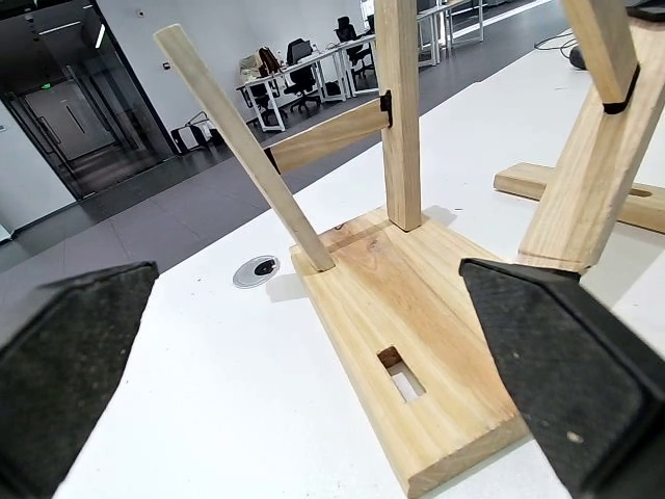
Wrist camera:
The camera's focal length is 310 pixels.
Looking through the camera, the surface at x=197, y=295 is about 0.41 m away.
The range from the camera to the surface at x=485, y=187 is 0.42 m.
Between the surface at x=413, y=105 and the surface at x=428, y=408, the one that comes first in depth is the surface at x=428, y=408.
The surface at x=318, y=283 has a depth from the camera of 0.30 m.
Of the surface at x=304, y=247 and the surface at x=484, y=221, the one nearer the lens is the surface at x=304, y=247.
